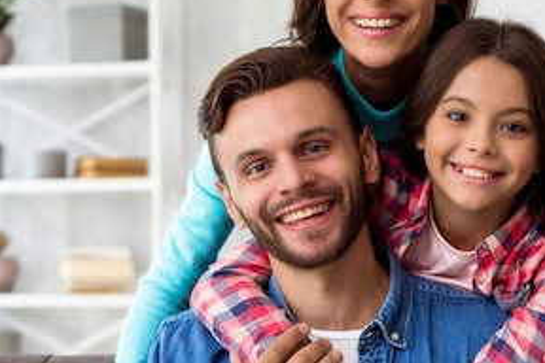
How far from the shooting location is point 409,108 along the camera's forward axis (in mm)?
1914

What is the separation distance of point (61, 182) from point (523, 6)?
165 cm

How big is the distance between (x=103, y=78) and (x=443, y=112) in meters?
3.47

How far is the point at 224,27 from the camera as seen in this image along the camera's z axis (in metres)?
5.25

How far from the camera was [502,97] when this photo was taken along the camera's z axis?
1.81m

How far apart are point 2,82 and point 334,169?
368 cm

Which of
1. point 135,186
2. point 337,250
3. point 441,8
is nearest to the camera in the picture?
point 337,250

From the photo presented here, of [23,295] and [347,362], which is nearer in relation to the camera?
[347,362]

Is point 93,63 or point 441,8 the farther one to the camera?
point 93,63

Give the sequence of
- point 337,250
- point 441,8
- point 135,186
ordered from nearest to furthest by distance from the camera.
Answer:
point 337,250 → point 441,8 → point 135,186

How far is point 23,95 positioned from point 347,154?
12.1ft

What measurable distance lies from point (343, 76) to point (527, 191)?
0.34 m

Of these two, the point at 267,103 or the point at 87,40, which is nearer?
the point at 267,103

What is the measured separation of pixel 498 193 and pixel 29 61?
3741 mm

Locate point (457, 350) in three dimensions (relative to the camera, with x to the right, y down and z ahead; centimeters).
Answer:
(23, 21, 178)

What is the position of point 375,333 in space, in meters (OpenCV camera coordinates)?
(0.13, 0.19, 1.77)

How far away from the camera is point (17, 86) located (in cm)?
530

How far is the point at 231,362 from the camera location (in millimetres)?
1753

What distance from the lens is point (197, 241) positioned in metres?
2.02

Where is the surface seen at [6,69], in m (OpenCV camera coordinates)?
(-0.94, -0.40, 4.95)

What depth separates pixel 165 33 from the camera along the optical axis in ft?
17.2

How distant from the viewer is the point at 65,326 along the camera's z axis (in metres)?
5.27

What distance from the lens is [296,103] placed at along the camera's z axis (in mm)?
1787
